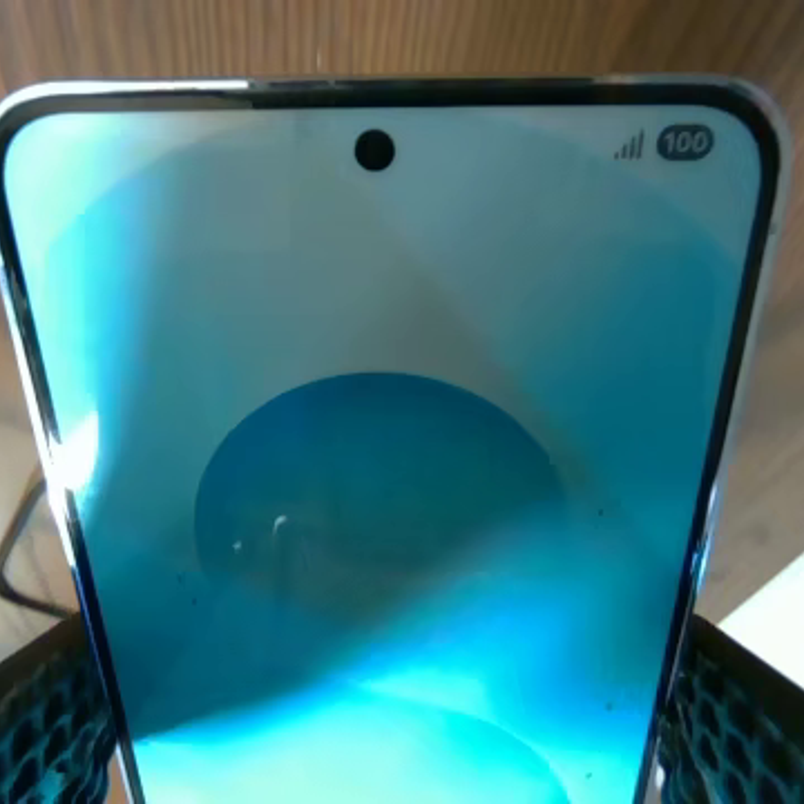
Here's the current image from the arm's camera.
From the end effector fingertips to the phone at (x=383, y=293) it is 2.0 in.
